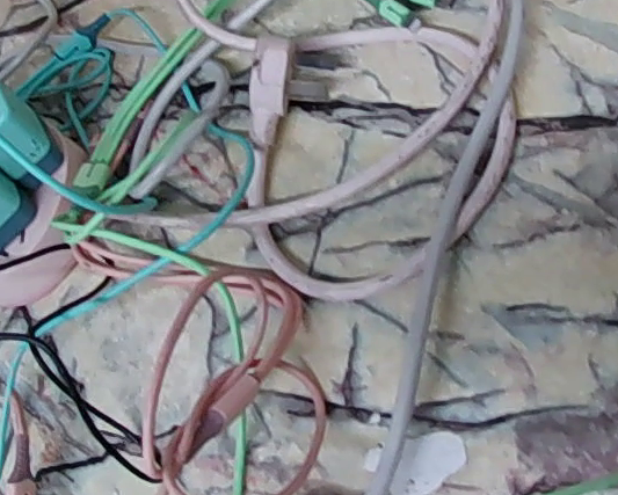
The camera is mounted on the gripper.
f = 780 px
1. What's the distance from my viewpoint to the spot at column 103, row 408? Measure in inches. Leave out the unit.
13.3
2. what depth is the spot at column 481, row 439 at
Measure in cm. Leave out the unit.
25.7
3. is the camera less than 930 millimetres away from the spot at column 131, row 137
Yep.
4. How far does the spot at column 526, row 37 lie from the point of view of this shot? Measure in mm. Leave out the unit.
315
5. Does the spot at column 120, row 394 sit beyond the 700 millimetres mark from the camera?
Nope.
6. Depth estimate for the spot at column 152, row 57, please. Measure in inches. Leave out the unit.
16.8
